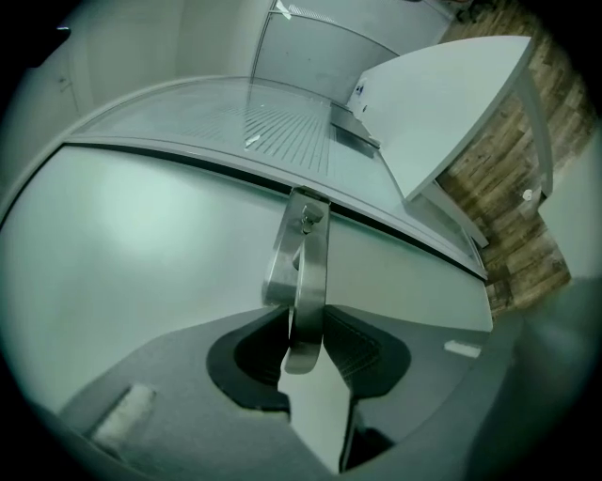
Looking at this photo, is the spot at pixel x=198, y=182 farther from the camera than the spot at pixel x=385, y=198? True or false? -> false
Looking at this photo, is the spot at pixel x=413, y=286 farther from the camera than the spot at pixel x=403, y=183? True or false? -> false
Estimate the distance from the camera to the spot at pixel x=356, y=258. Roughly is fine. -> 217 mm
Depth estimate for the spot at pixel x=273, y=176, please. Roughly is fine. -> 216 mm
how far is the spot at pixel x=403, y=183 from the spot at pixel x=413, y=286 in real life
Roughly is fine. -> 279 mm
